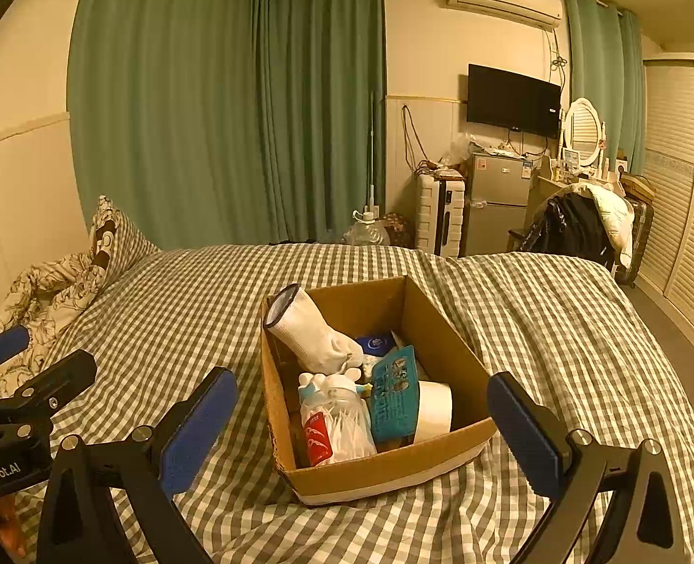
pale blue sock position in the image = Pale blue sock not visible
box (x, y) = (388, 474)
tape in frame = True
